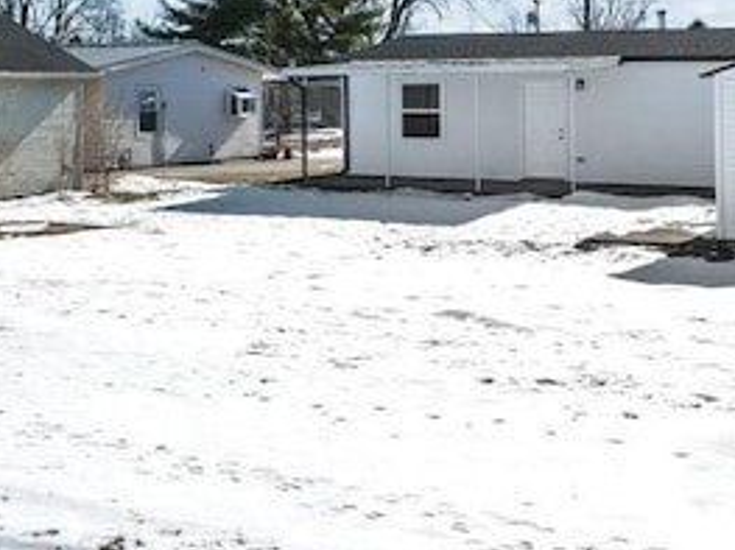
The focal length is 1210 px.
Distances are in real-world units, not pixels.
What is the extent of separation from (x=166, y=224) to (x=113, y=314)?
8.16m

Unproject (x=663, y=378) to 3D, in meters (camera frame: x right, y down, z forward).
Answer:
(2.13, 0.73, 9.00)

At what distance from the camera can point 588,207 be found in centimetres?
2147

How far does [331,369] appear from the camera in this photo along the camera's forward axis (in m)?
8.96

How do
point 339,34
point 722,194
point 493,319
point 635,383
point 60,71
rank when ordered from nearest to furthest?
point 635,383 < point 493,319 < point 722,194 < point 60,71 < point 339,34

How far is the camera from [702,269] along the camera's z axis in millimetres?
14673

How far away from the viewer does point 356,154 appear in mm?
27074

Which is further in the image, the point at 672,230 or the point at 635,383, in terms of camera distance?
the point at 672,230

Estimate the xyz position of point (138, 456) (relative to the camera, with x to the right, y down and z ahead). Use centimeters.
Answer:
(-122, 95, 646)

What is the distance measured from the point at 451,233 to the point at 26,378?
10645mm

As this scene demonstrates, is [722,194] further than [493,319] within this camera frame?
Yes

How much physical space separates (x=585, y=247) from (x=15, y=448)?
1131cm

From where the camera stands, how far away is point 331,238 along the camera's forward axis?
17.5m

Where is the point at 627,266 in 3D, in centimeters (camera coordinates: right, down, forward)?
(315, -13, 1497)

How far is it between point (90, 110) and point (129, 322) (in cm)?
1671

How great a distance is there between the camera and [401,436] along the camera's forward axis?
7149 mm

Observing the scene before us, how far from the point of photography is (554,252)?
53.1 feet

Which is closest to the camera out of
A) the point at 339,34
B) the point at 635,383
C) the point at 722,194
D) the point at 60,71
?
the point at 635,383

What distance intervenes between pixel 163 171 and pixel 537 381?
23240 mm

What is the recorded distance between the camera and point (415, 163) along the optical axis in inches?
1036

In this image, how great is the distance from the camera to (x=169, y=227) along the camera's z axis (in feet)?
61.3

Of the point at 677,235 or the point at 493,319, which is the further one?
the point at 677,235

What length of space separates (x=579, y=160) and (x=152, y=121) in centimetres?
1239
